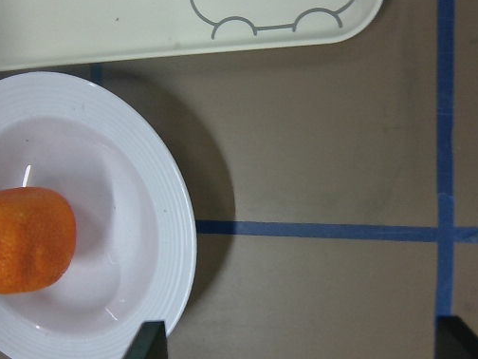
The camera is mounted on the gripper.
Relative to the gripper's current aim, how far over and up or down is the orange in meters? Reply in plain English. To aim the arm at the orange, jog it 0.169m left and 0.005m up.
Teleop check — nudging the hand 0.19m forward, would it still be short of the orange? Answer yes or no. no
